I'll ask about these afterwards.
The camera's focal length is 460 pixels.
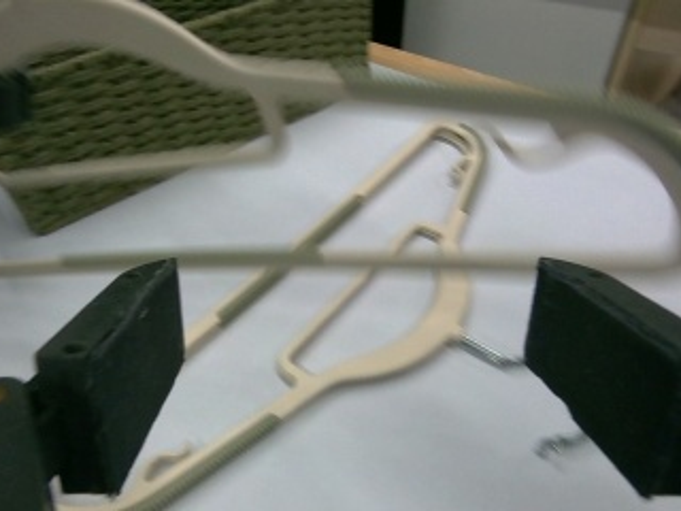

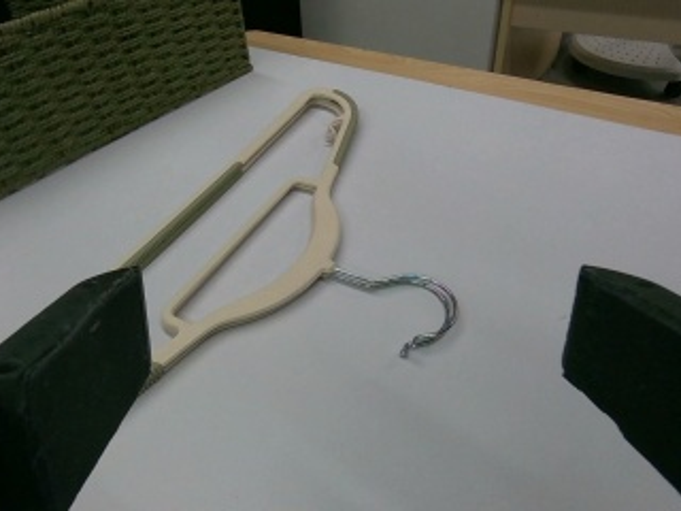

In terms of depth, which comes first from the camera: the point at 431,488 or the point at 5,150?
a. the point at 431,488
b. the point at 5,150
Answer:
a
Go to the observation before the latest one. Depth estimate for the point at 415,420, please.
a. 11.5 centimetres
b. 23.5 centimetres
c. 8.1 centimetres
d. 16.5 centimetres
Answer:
b
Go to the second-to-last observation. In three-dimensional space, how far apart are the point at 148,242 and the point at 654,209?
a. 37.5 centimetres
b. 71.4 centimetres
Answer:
a
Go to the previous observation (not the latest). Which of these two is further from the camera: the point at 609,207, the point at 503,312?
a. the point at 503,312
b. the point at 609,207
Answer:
b
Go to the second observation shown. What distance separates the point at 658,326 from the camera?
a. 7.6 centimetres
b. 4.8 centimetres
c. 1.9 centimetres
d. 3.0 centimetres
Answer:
a
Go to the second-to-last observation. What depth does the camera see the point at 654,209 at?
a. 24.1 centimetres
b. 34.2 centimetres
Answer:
b
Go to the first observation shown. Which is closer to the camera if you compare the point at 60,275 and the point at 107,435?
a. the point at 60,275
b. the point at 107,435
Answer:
b
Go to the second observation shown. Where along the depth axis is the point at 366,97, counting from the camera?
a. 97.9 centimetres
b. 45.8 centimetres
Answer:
b
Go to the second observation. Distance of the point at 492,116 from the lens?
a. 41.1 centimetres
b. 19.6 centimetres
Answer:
a
